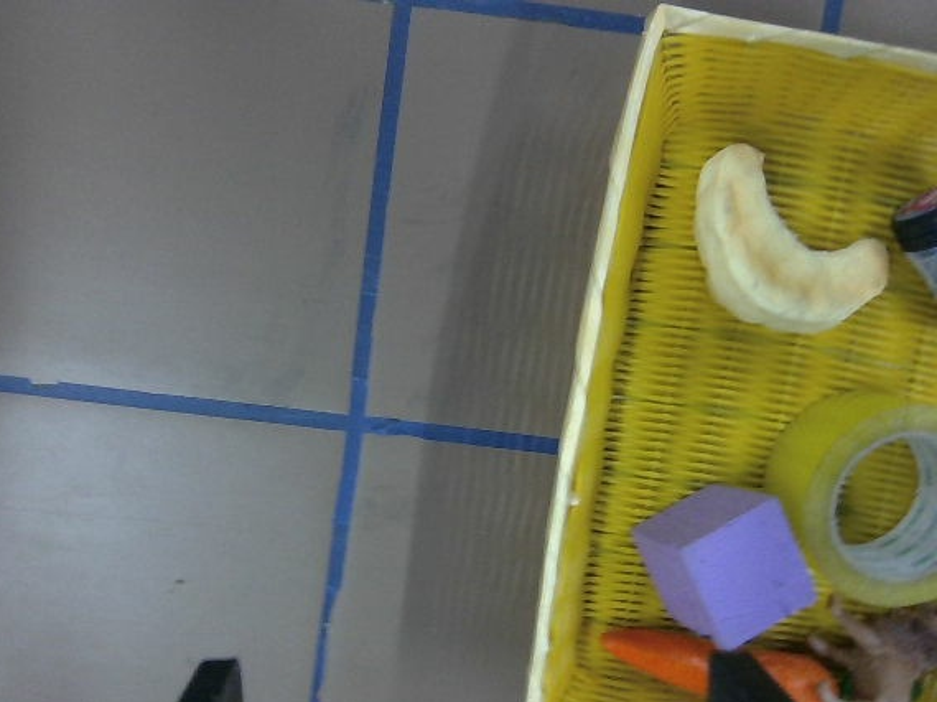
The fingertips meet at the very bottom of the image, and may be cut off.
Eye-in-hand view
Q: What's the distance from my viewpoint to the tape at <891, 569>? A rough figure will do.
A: Close to 42 centimetres.
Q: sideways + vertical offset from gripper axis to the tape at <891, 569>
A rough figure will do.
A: You'd move 25 centimetres right and 6 centimetres down.
